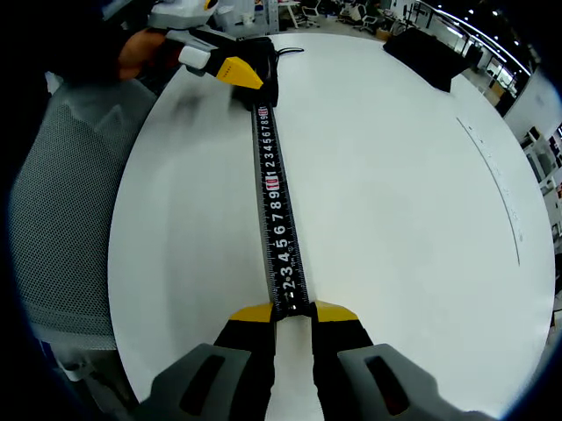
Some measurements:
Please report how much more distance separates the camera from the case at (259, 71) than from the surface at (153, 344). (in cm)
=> 4.7 cm.
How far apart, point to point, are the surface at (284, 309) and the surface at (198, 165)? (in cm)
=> 15.8 cm.
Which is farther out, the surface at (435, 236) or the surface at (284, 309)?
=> The surface at (435, 236).
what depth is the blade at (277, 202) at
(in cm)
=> 14.0 cm.
